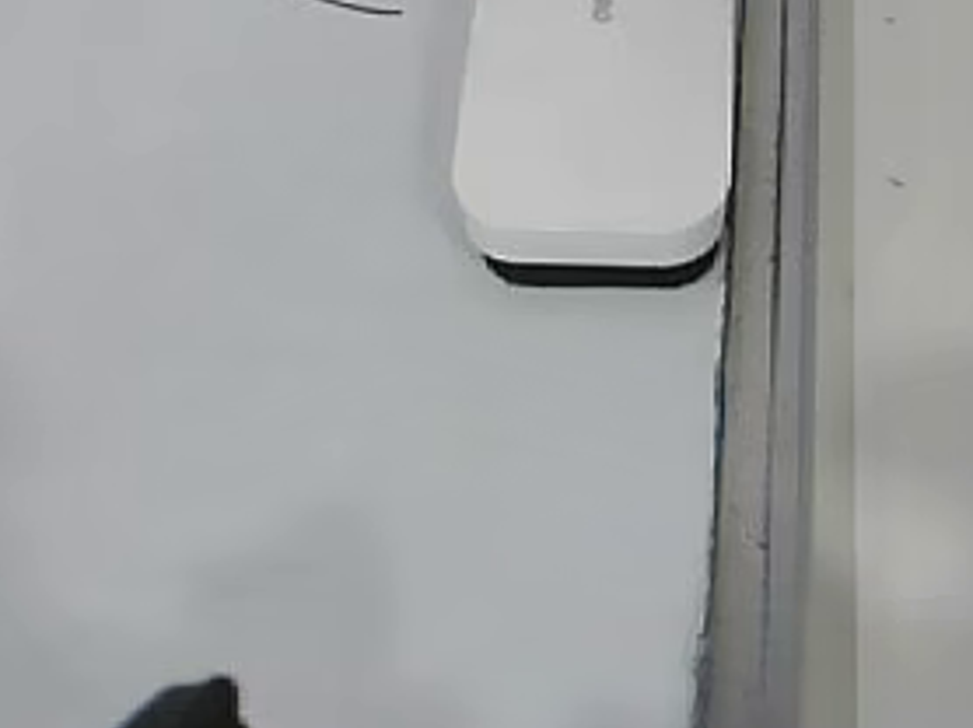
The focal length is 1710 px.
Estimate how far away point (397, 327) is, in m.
0.39
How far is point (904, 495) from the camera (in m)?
0.38
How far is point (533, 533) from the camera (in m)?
0.36
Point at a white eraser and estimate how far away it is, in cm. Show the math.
Position in the image: (600, 71)
Edge pixels: (468, 56), (733, 68)
Size in pixels = sqrt((733 - 468)^2 + (68 - 56)^2) = 265 px
Physical size ≈ 6.2 cm
Distance from the camera = focal length * physical size / size in pixels = 1710 * 6.2 / 265 = 40.0 cm
